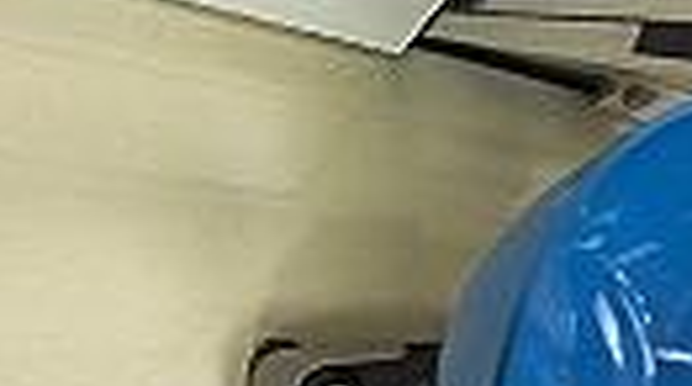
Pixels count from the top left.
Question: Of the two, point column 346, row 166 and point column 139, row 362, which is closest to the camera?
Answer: point column 139, row 362

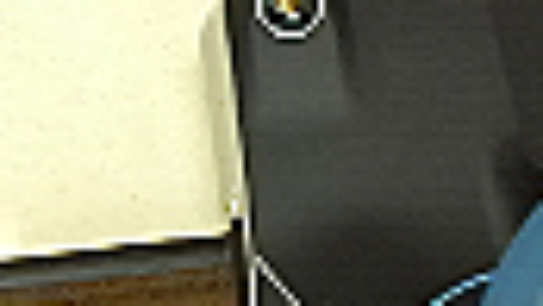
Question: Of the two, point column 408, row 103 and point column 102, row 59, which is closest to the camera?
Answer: point column 408, row 103

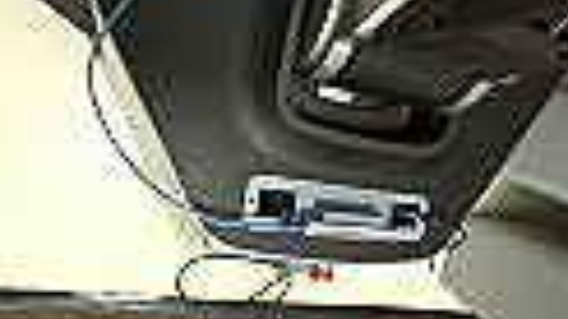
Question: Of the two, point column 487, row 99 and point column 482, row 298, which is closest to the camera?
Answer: point column 487, row 99

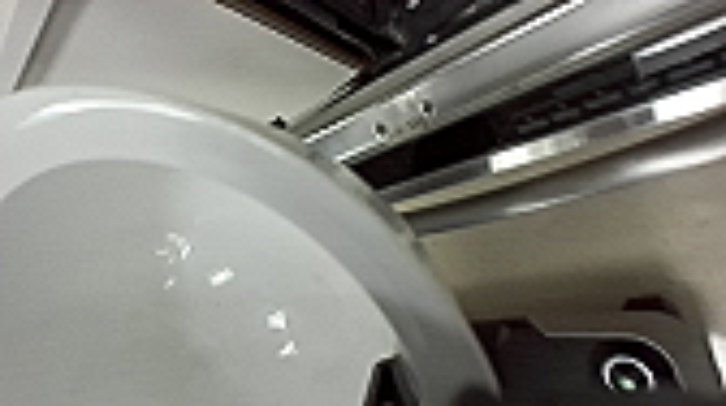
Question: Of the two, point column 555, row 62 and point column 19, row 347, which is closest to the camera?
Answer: point column 19, row 347

